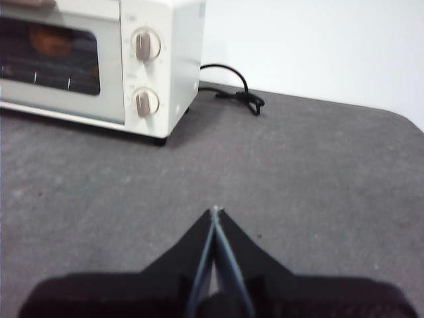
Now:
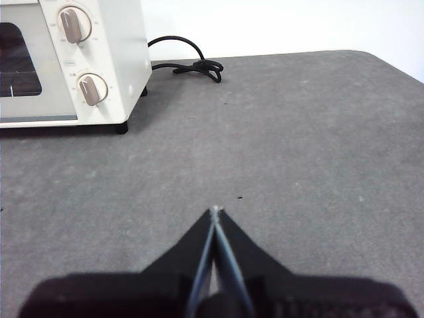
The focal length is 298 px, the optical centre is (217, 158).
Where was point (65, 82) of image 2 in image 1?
[122, 91]
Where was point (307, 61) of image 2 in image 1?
[345, 113]
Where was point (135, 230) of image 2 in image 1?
[157, 244]
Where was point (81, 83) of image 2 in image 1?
[138, 96]
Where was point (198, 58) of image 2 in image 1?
[241, 88]
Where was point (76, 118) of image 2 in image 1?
[123, 124]
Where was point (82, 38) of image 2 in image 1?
[149, 58]
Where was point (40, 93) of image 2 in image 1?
[97, 94]
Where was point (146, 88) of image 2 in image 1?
[188, 107]
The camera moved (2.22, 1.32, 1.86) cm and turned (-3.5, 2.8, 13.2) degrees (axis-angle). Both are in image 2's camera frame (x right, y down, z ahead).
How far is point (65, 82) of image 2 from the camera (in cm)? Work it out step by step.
Match in image 1: (122, 91)
Lens distortion: small
Corrected for the turn = (122, 91) rotated by (3.5, -2.8, -13.2) degrees = (89, 96)
Parallax in x = 89 - 65 = 24 px
Pixels from centre = 89 - 217 = -128 px
Depth = (focal length * move right - pixels from centre * move ahead) / parallax = (298 * 2.22 - (-128) * 1.86) / 24 = (661.56 - (-238.08)) / 24 = 899.64 / 24 = 37.5 cm
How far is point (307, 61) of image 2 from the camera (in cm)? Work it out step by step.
Match in image 1: (345, 113)
Lens distortion: small
Corrected for the turn = (345, 113) rotated by (3.5, -2.8, -13.2) degrees = (314, 69)
Parallax in y = 69 - 61 = 8 px, too small to triangulate
Depth ~ 70.7 cm
